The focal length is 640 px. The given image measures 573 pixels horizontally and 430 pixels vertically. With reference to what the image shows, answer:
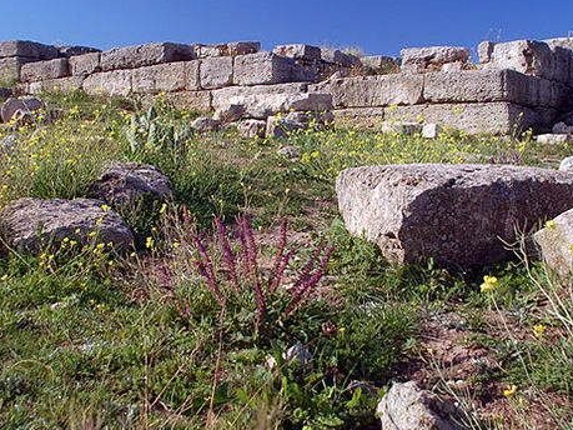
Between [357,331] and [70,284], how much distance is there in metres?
1.74

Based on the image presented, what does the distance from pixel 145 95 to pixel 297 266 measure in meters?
11.4

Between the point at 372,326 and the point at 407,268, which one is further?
the point at 407,268

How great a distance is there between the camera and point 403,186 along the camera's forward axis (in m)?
4.04

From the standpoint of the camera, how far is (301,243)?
4.79 meters

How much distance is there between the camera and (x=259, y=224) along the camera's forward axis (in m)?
5.35

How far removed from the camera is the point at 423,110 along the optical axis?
1152 centimetres

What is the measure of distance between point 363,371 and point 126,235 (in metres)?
2.23

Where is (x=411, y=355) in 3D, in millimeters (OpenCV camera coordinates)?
(600, 675, 3057)

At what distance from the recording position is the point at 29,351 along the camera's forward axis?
3061 mm

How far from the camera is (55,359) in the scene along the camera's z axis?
116 inches

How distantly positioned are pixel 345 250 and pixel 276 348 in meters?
1.67

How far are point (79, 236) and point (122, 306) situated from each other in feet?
2.98

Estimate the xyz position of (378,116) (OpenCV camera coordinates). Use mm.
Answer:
(1732, -1835, 12034)

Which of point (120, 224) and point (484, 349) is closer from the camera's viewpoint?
point (484, 349)

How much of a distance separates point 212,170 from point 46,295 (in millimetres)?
3007

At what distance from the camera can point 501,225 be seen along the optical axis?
413 cm

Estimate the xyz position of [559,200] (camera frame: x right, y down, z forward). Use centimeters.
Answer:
(185, -10, 433)

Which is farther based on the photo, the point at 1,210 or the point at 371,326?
the point at 1,210

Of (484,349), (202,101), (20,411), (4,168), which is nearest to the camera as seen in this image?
(20,411)

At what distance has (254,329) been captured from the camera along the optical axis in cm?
312

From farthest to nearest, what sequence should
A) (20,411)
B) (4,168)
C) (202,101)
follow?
1. (202,101)
2. (4,168)
3. (20,411)

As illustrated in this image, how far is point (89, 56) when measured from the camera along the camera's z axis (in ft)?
54.7
